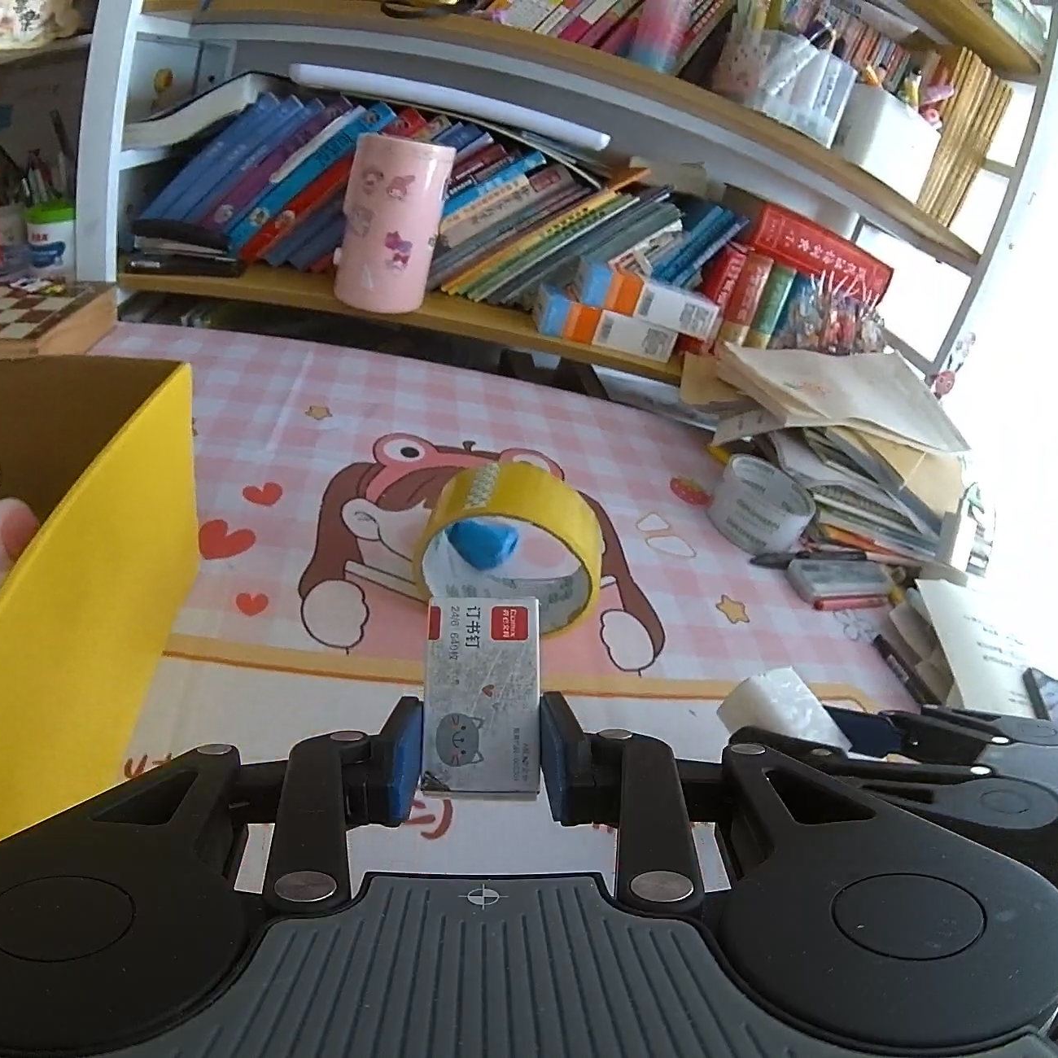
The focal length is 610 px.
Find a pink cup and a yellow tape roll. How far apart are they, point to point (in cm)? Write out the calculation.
Pink cup: pixel (400, 177), depth ~ 43.4 cm
Yellow tape roll: pixel (526, 494), depth ~ 27.7 cm
Gap across the image ~ 30.5 cm
Depth gap = 43.4 - 27.7 = 15.7 cm
Distance = sqrt(gap across the image**2 + depth gap**2) = sqrt(30.5**2 + 15.7**2) = 34.3 cm
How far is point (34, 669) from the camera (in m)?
0.135
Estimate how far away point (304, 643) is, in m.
0.281
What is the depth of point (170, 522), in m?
0.238
